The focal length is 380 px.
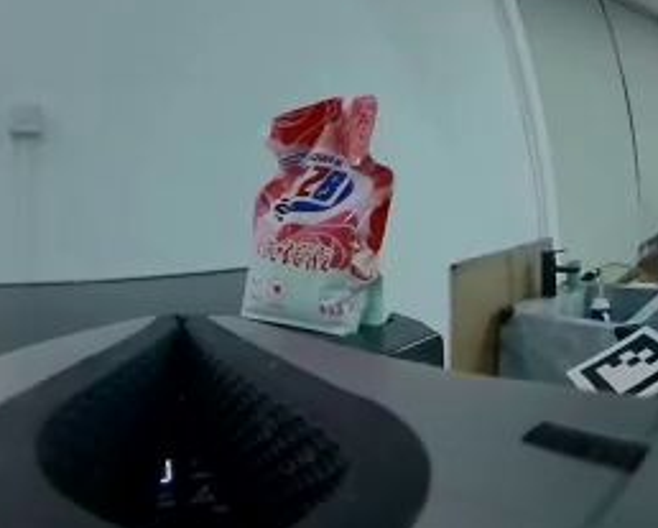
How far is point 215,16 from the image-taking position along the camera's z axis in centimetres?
98.5

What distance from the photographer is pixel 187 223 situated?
1.03 metres

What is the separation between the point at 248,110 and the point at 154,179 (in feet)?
1.18

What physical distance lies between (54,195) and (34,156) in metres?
0.12

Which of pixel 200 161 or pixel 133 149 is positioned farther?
pixel 200 161

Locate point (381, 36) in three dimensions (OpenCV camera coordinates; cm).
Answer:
(24.4, -80.9, 132.4)

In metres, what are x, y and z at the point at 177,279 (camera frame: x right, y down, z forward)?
(-0.276, 0.039, 0.704)

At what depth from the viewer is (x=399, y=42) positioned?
137.2 centimetres

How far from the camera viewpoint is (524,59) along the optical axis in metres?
1.79

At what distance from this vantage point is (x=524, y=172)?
1.83 metres

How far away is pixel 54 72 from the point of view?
766 mm

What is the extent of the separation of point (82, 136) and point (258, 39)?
2.091ft

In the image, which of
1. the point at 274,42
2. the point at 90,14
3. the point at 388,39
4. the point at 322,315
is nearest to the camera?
the point at 322,315

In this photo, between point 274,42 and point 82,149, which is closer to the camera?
point 82,149

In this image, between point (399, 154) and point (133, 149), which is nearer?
point (133, 149)

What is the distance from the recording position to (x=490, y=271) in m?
1.74

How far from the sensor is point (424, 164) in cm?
146.9

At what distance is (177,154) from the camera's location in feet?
3.23

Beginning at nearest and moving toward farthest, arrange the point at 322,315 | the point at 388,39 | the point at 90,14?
the point at 322,315, the point at 90,14, the point at 388,39

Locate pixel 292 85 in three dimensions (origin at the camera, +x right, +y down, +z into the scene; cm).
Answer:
(-9.1, -55.4, 114.6)

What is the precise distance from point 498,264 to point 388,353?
1.53 metres

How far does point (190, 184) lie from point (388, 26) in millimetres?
987

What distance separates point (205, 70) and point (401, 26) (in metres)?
0.84
